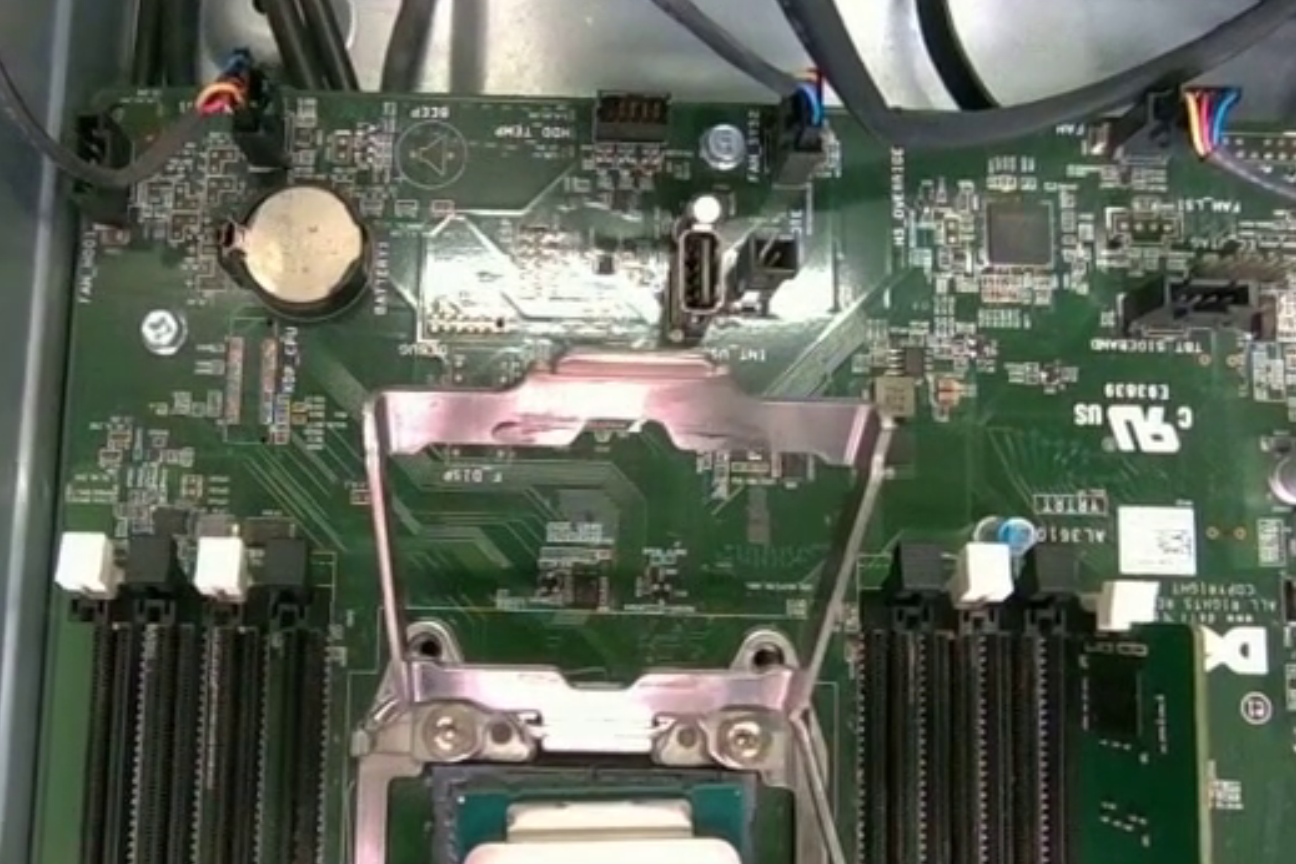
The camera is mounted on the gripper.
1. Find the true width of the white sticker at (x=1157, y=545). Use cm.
1.3 centimeters
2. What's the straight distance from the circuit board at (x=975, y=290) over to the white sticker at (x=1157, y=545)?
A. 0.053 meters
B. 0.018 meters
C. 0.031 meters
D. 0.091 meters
A
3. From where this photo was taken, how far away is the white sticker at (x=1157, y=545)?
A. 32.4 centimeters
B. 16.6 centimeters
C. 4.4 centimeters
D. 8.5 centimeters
B
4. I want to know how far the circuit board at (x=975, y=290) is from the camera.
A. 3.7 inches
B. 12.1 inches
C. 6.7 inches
C
